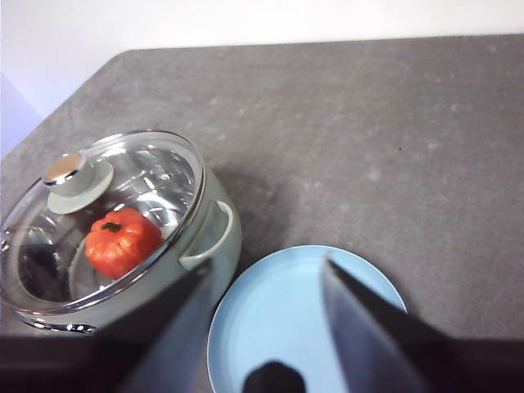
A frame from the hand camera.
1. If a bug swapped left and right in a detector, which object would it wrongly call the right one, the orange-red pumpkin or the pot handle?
The orange-red pumpkin.
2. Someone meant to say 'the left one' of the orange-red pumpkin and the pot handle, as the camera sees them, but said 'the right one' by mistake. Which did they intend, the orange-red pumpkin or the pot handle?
The orange-red pumpkin.
